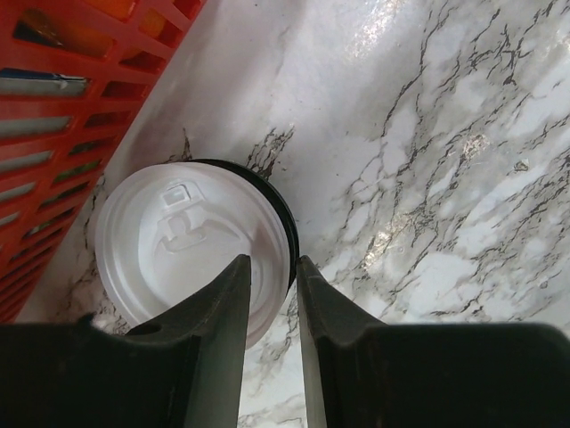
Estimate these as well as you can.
Using camera axes x right, y down, z forward, what displacement in inches would take the gripper's fingertips to the white lid?
(-1.9, -0.6, 0.9)
